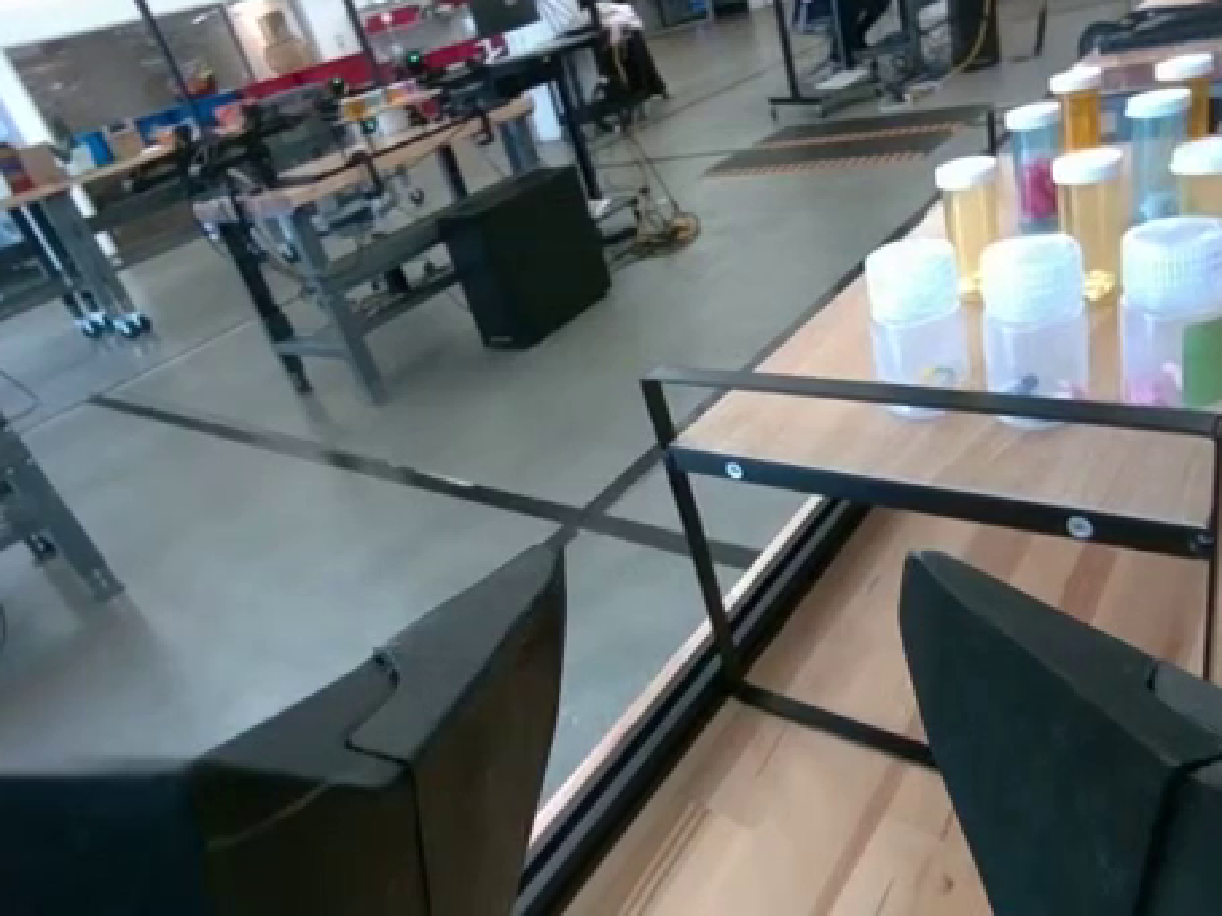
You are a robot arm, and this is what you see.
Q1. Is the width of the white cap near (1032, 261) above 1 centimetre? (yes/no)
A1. Yes

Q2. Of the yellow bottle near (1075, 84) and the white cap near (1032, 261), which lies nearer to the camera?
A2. The white cap is in front.

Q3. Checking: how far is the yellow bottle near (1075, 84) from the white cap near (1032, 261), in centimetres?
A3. Roughly 26.0 centimetres in a straight line.

